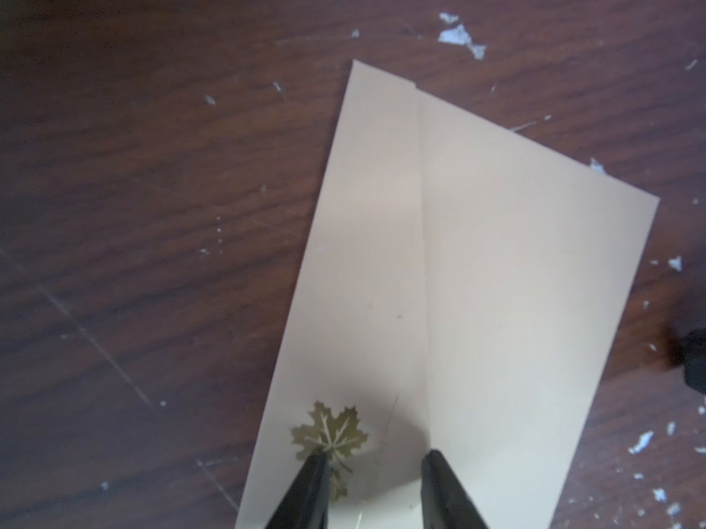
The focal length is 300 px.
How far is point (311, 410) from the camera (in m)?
0.090
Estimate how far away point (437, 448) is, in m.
0.098
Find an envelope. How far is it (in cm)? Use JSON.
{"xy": [475, 275], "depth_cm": 9.4}
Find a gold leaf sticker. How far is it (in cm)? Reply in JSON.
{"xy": [331, 434], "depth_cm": 9.1}
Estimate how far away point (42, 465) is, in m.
0.085
